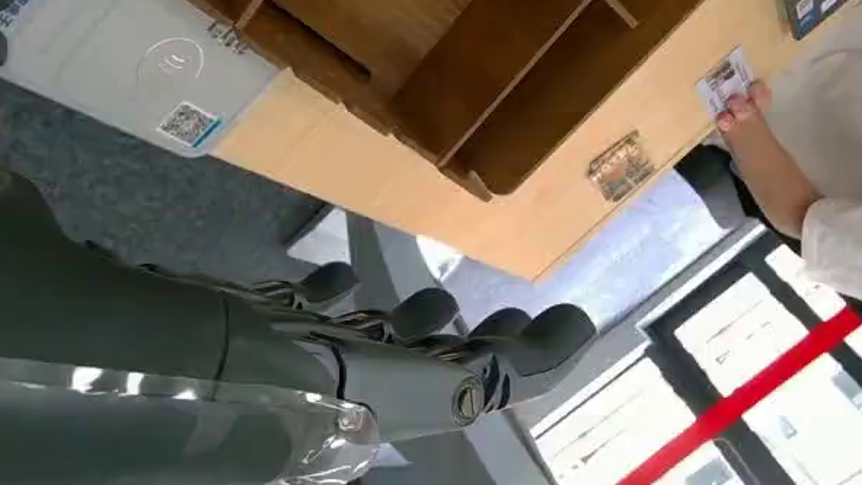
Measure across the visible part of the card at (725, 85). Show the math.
Real size ≈ 5.3 cm
Edges: (705, 106), (747, 64)
Apparent size = √((747 - 705)² + (106 - 64)²) = 59 px
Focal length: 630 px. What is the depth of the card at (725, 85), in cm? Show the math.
Distance = focal length · real size / apparent size = 630 · 5.3 / 59 = 56.6 cm
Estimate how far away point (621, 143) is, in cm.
57.7
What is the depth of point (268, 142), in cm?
38.5
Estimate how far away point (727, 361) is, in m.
3.307
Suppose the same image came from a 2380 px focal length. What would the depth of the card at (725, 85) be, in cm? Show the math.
Distance = focal length · real size / apparent size = 2380 · 5.3 / 59 = 213.8 cm
